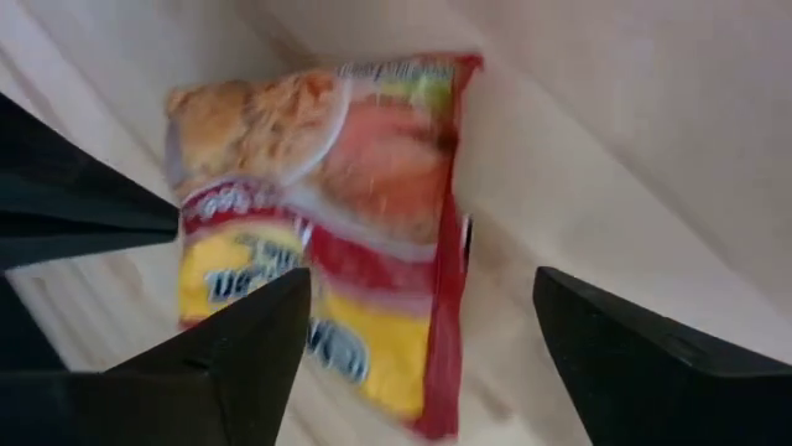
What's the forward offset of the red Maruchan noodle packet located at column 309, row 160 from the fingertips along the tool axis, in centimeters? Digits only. 2.3
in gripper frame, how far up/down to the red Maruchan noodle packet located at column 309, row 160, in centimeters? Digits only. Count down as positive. -3.1
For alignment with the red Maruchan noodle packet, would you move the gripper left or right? left
